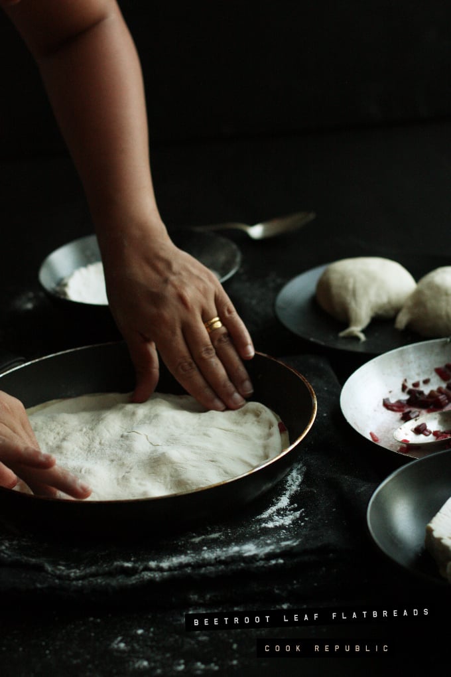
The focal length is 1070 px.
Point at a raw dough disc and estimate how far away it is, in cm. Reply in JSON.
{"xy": [154, 441], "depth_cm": 77.8}
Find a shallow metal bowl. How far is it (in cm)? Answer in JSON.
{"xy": [91, 253], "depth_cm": 108.6}
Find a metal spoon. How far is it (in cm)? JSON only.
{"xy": [265, 226], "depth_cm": 122.4}
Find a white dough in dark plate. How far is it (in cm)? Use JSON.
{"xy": [363, 291], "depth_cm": 94.9}
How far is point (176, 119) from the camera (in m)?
1.625
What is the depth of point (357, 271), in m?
0.984
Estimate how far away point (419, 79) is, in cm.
159.1
